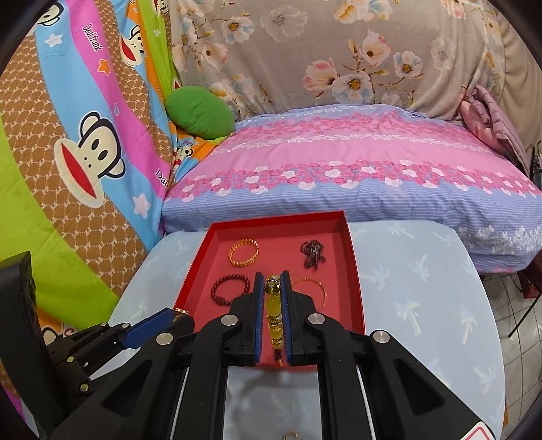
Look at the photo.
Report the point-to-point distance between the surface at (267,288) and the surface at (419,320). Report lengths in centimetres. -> 22.7 cm
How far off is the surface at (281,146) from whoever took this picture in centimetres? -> 64.8 cm
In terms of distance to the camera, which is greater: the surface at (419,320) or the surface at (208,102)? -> the surface at (208,102)
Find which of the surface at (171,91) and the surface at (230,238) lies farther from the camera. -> the surface at (171,91)
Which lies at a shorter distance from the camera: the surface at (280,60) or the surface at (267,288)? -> the surface at (267,288)
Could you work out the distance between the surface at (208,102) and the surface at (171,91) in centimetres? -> 20.1 cm
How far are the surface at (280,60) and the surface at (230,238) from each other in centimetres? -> 91.9 cm
